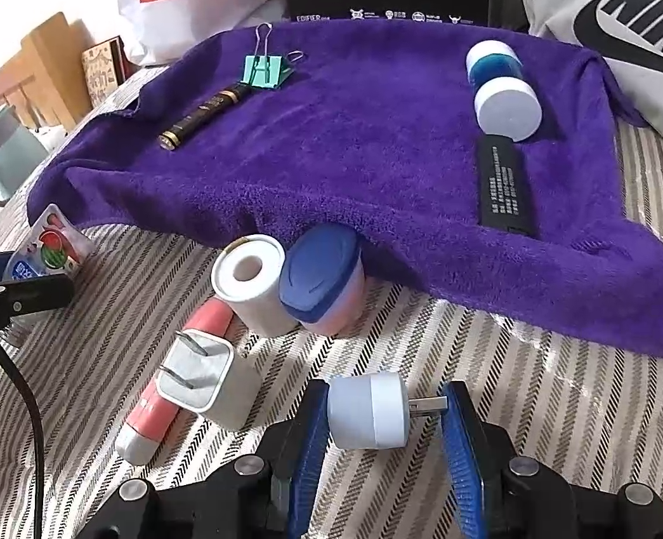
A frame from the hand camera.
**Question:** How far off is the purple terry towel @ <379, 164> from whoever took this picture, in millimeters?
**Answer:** ~200 mm

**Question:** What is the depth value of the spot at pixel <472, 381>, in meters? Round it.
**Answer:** ~0.13 m

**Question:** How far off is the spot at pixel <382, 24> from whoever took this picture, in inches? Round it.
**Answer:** ~10 in

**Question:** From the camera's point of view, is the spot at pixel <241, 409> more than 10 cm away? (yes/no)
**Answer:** Yes

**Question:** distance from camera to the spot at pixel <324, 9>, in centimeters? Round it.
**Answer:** ~34 cm

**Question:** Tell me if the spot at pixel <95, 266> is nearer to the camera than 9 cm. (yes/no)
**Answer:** No

